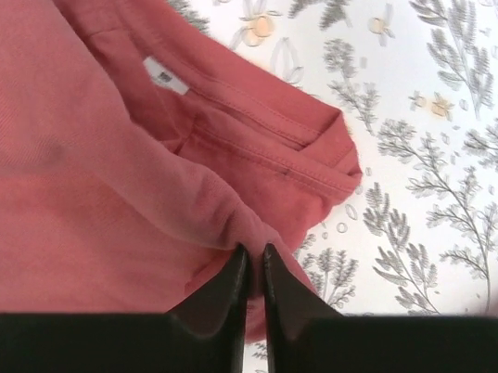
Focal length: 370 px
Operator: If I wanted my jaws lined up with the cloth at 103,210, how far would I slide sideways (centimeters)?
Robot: left: 7.1 centimeters
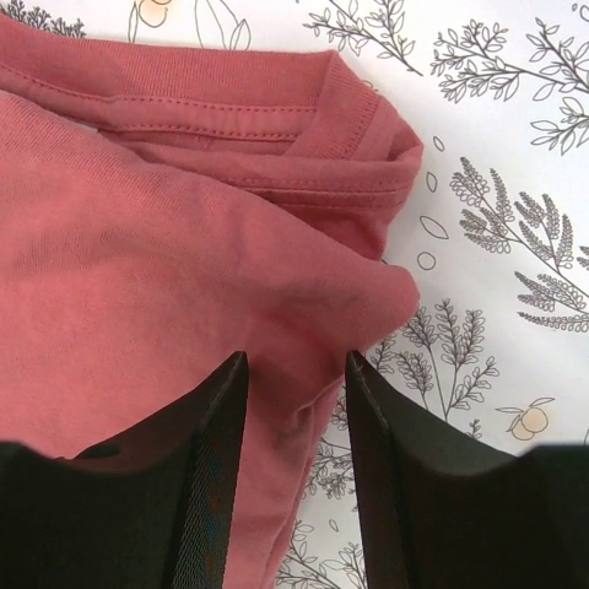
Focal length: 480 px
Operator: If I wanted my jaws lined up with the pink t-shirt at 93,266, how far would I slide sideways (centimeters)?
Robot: left: 6.0 centimeters
